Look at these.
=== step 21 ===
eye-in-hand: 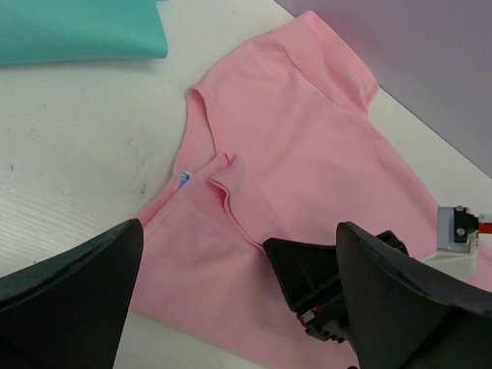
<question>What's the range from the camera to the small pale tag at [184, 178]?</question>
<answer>34.4 centimeters</answer>
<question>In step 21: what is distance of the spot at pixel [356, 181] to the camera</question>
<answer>47.5 centimeters</answer>
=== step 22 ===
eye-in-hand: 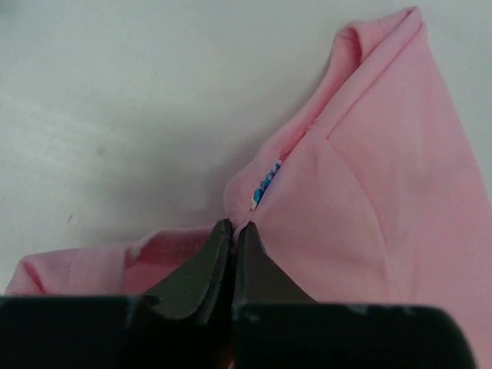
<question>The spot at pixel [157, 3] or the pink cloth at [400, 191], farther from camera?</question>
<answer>The pink cloth at [400, 191]</answer>
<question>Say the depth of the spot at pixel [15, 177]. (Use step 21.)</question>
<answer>27.1 centimeters</answer>
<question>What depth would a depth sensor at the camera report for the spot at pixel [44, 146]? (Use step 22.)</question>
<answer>15.0 centimeters</answer>
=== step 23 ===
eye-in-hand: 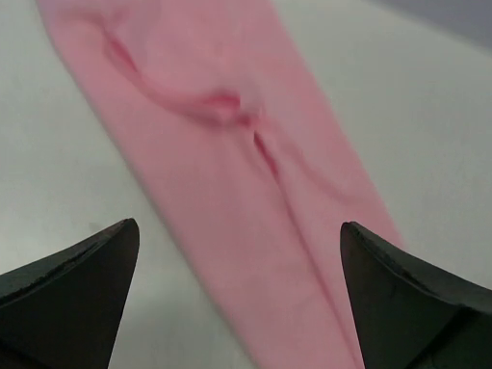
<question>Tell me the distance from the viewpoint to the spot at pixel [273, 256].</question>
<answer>32.6 centimeters</answer>
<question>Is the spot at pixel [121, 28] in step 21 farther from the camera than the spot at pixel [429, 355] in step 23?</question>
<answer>Yes</answer>
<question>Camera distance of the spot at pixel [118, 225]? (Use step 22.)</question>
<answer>15.9 centimeters</answer>
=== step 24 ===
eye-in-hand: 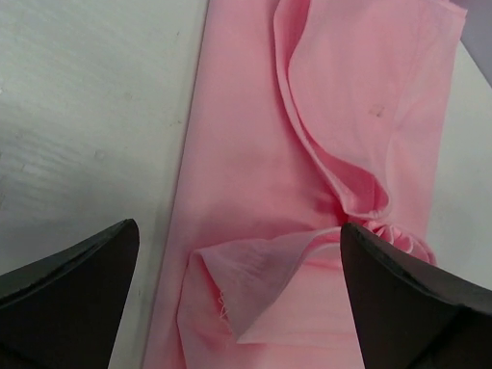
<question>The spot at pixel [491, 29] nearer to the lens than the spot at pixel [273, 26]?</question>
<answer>No</answer>
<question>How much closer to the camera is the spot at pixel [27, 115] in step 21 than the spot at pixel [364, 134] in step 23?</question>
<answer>11.6 centimeters</answer>
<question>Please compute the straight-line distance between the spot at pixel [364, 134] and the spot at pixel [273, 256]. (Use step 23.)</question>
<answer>17.0 centimeters</answer>
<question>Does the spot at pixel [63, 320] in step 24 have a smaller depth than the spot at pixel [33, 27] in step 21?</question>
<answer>Yes</answer>
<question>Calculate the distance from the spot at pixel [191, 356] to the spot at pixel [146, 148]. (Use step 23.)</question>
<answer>16.3 centimeters</answer>
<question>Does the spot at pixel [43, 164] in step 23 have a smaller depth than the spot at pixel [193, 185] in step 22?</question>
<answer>No</answer>
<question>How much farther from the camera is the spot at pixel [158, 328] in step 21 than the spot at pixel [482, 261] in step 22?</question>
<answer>10.0 centimeters</answer>
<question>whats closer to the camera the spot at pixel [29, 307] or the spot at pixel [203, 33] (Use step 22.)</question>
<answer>The spot at pixel [29, 307]</answer>
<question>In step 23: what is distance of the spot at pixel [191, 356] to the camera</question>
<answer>28.2 centimeters</answer>
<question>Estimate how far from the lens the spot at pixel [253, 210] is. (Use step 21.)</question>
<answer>37.8 centimeters</answer>
